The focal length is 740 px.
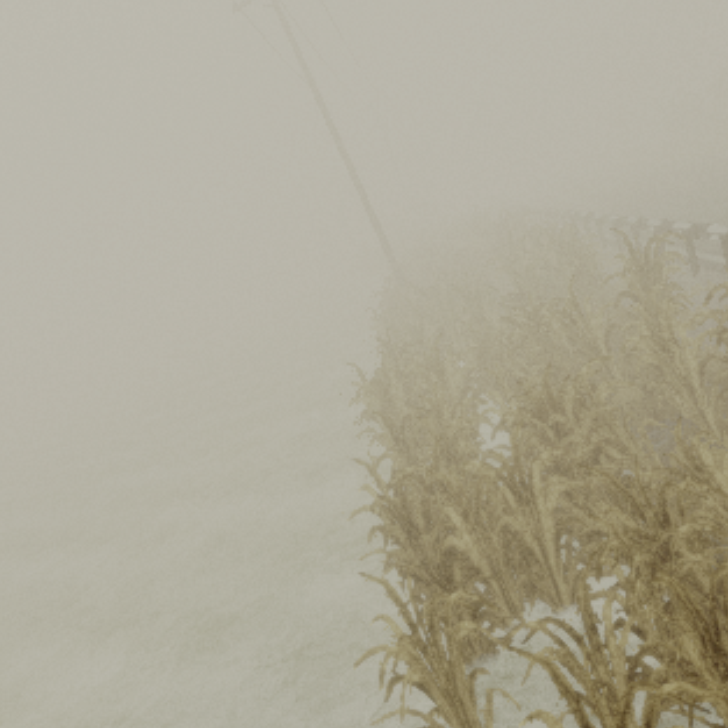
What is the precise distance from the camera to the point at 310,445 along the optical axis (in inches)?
681

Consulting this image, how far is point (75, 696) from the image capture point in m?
9.36

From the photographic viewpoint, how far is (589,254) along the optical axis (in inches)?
584

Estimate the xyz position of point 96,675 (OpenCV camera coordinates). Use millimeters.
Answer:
(-3806, 4426, 9749)

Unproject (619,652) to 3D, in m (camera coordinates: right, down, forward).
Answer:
(1.63, 1.85, 4.62)

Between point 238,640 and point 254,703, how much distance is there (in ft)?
5.41

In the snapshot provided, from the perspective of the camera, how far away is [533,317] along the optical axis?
40.3 feet

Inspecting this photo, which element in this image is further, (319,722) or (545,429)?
(545,429)

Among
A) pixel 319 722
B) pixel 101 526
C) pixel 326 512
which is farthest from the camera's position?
pixel 101 526

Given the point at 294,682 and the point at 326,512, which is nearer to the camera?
the point at 294,682

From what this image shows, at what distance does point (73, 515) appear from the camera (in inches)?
814

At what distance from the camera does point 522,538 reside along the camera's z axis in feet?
21.9

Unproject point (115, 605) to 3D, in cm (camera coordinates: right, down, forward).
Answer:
(-434, 422, 1216)

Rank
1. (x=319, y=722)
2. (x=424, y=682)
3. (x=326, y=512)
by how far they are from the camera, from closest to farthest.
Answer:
1. (x=424, y=682)
2. (x=319, y=722)
3. (x=326, y=512)

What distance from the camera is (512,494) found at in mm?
6554

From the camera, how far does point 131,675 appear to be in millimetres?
9329

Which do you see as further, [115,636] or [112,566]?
[112,566]

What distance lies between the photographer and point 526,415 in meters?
8.21
